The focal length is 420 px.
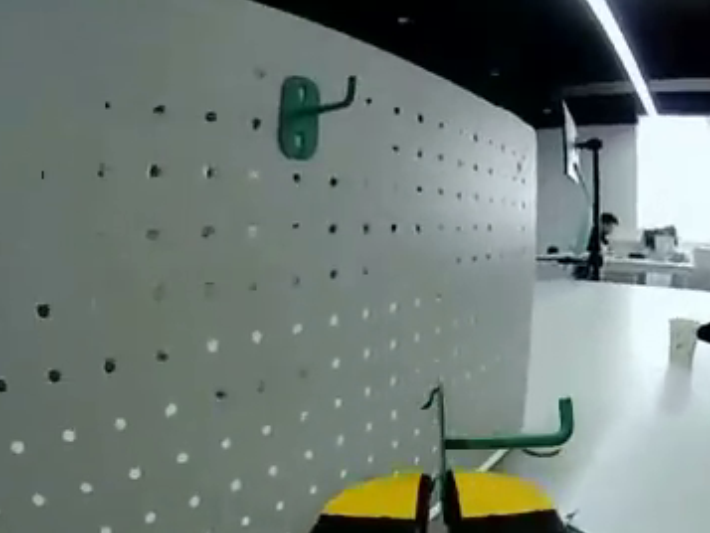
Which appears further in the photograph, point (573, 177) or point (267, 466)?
point (573, 177)

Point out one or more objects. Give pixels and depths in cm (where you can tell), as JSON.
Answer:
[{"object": "hook assembly", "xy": [506, 440]}, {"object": "mounting plate", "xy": [86, 327], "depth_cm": 14.4}]

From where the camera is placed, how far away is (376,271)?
0.26m

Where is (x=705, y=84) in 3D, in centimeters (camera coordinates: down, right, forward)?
(-222.7, 395.9, 330.0)

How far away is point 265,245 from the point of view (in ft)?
0.67

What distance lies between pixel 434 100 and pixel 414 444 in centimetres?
26.2

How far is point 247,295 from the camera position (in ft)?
0.65

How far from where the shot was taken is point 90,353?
145 mm

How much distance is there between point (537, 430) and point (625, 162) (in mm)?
5426

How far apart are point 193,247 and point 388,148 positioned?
140 mm

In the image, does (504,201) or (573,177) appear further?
(573,177)

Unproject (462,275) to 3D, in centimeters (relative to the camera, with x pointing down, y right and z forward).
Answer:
(0.7, 8.7, 33.4)

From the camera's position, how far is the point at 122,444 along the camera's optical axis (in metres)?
0.15

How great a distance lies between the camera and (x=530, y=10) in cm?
274.3

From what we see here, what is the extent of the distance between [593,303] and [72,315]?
145.5cm

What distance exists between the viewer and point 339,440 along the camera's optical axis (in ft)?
0.81

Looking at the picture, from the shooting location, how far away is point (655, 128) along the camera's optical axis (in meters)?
4.23

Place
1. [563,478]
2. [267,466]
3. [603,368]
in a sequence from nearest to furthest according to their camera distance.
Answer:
[267,466] → [563,478] → [603,368]
